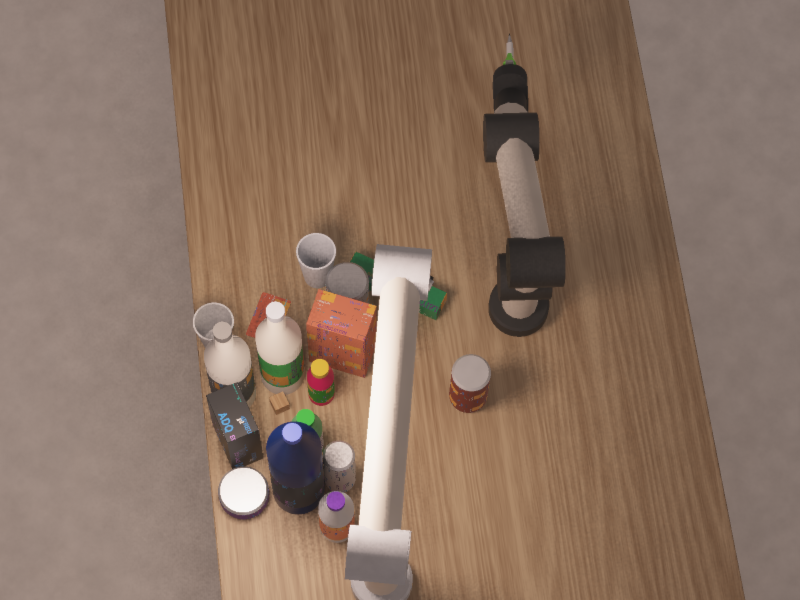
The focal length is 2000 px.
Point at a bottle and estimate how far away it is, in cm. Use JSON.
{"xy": [296, 467], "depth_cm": 314.4}
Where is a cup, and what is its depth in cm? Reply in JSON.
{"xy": [316, 258], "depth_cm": 351.8}
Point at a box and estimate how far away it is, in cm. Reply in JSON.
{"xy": [342, 332], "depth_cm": 329.9}
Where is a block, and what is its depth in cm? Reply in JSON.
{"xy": [279, 403], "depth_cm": 341.5}
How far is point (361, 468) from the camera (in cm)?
340.1
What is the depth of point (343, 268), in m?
3.419
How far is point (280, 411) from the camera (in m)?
3.427
